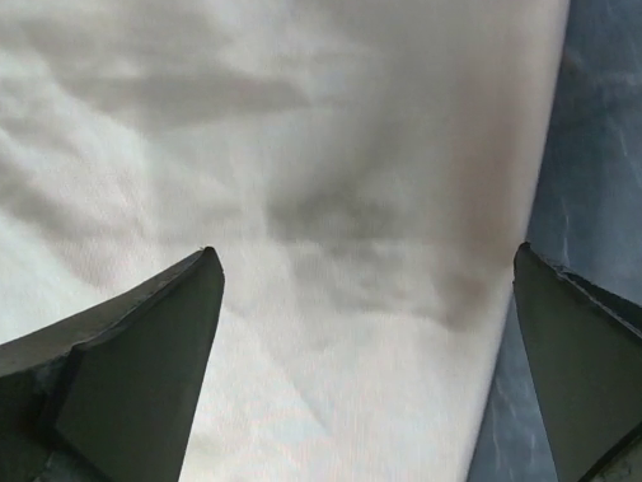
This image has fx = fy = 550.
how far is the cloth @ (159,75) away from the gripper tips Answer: Distance is 8.6 cm.
